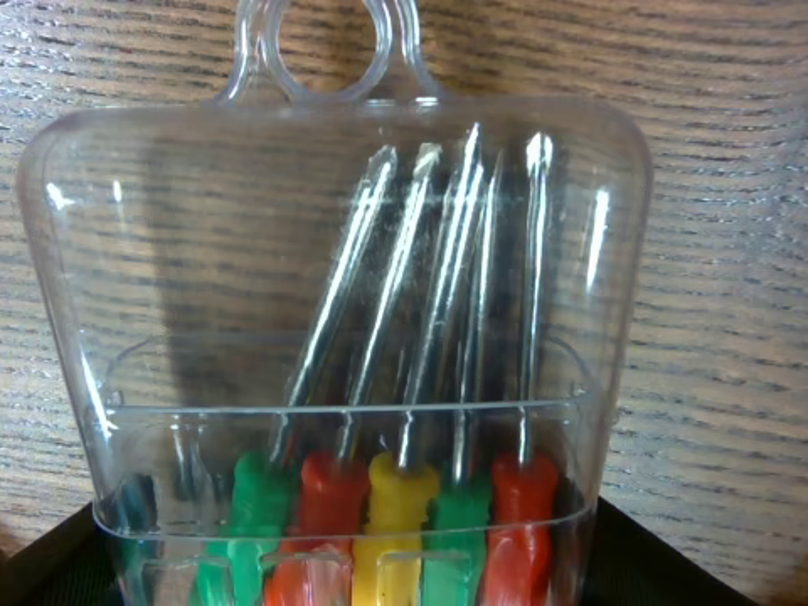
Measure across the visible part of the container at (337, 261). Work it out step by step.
Physical span ≈ 9.3 cm
Edges: (47, 303), (630, 303)
Apparent span = 630 - 47 = 583 px
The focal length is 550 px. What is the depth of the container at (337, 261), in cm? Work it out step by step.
Distance = focal length * physical span / apparent span = 550 * 9.3 / 583 = 8.8 cm
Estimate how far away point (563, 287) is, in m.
0.083
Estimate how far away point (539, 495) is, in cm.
8.1
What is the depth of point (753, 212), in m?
0.079
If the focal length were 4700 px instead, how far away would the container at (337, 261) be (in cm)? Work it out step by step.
Distance = focal length * physical span / apparent span = 4700 * 9.3 / 583 = 75.0 cm
